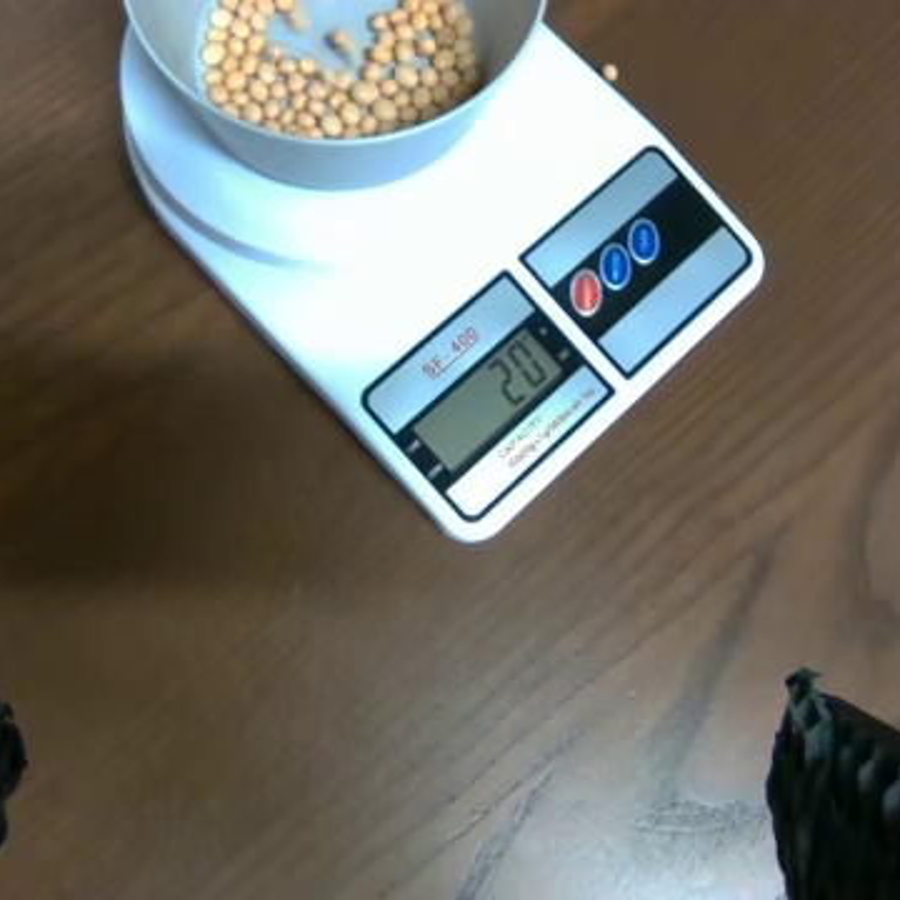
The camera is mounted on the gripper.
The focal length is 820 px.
As far as I can tell, the display at column 508, row 383 is 10.5 inches from the camera.
The vector from the display at column 508, row 383 to the scale at column 481, row 296 has a length of 1.2 inches.
To grasp the display at column 508, row 383, the gripper must open about 0.8 inches.
Measured end to end, the display at column 508, row 383 is approximately 2.0 inches.
